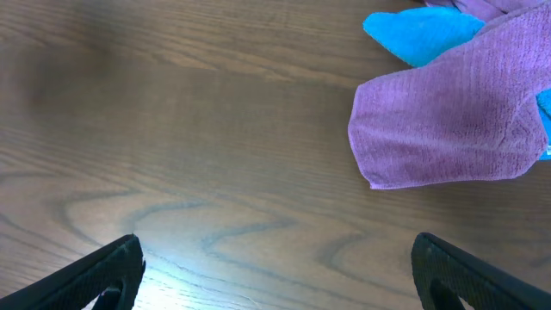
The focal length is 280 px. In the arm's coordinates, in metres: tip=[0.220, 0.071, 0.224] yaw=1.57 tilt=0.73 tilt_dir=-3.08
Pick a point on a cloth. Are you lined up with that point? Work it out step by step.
Cloth: at (446, 127)
Where the gripper would land, going straight down: (285, 246)
Offset right in the image ≈ 0.168 m
Offset up in the image ≈ 0.119 m
Image right, in the arm's axes = (cos(yaw), sin(yaw)) = (cos(1.57), sin(1.57)) = (0.001, 1.000)
Image up, in the arm's axes = (-sin(yaw), cos(yaw)) = (-1.000, 0.001)
Move = offset right * image right + offset up * image up = 0.168 * (0.001, 1.000) + 0.119 * (-1.000, 0.001) = (-0.119, 0.168) m
Goal = tip + move = (0.220, 0.071) + (-0.119, 0.168) = (0.101, 0.239) m
Distance to move = sqrt((-0.119)^2 + 0.168^2) = 0.206 m
Lined up (within 0.02 m)? 0.206 >= 0.02, so no
